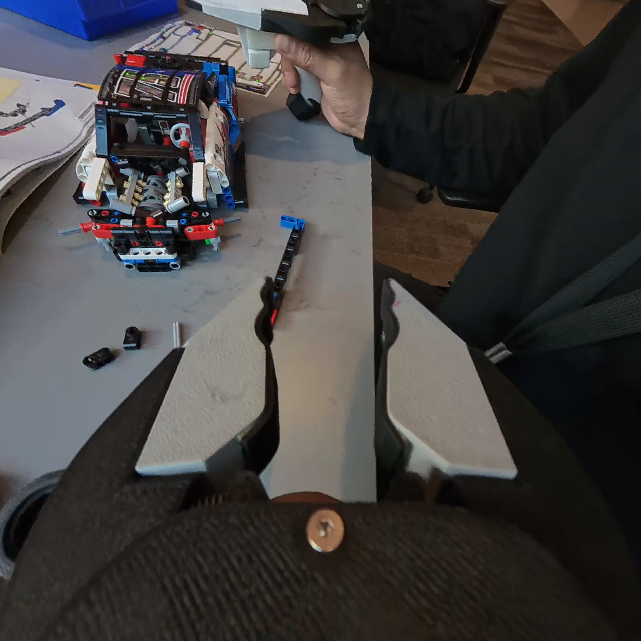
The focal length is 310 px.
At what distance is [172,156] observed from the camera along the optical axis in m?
0.24

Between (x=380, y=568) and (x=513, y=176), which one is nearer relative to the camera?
(x=380, y=568)

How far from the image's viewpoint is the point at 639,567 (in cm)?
13.5

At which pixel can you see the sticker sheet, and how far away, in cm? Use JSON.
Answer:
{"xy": [205, 40], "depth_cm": 46.8}

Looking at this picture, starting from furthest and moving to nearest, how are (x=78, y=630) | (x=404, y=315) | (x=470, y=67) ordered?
(x=470, y=67) → (x=404, y=315) → (x=78, y=630)

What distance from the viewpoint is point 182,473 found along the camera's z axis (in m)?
0.06

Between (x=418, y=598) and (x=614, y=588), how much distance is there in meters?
0.03

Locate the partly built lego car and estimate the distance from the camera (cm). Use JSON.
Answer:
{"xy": [157, 178], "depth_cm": 25.3}

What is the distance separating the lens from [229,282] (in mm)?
254

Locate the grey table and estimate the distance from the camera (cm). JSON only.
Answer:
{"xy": [35, 321], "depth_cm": 21.8}

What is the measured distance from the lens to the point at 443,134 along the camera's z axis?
1.103 feet

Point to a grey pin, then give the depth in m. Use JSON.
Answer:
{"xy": [176, 333], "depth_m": 0.222}

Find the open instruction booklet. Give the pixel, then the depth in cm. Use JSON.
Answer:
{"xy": [2, 138], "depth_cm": 29.8}

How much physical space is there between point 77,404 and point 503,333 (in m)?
0.28

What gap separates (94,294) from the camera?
0.23 metres

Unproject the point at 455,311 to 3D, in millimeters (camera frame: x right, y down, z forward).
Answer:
(111, -8, 254)

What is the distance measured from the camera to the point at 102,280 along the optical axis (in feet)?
0.79

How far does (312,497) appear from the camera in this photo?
18.4 cm

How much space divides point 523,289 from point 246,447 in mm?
214

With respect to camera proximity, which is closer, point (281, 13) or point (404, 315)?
point (404, 315)

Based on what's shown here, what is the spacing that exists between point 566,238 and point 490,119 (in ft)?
0.73

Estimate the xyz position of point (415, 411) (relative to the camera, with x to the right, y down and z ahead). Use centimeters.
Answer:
(2.2, 2.1, 7.4)
